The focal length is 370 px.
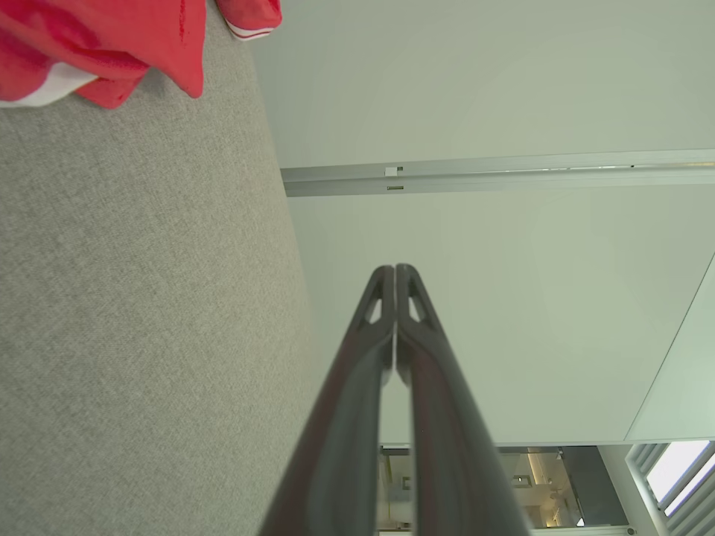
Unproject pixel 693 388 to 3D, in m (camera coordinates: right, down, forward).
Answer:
(0.969, 0.351, 0.975)

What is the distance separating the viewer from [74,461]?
0.16 metres

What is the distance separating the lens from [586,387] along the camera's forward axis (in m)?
1.02

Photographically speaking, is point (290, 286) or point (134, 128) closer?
point (134, 128)

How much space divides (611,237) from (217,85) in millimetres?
812

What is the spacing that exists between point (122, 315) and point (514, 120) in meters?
0.67

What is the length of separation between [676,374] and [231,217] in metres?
1.24

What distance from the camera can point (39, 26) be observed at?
114mm

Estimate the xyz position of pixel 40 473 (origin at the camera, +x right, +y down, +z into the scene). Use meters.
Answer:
(-0.128, 0.083, 0.151)

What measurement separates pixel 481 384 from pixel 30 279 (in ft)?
3.58

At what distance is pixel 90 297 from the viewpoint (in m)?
0.17

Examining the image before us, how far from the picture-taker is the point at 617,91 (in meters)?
0.59

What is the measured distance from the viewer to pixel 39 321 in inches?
5.85

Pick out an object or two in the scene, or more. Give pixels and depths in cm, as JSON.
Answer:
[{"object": "garment", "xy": [92, 45], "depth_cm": 13.6}]

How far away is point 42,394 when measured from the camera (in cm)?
15.1

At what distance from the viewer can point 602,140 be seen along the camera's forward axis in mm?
635

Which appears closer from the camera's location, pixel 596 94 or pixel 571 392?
pixel 596 94
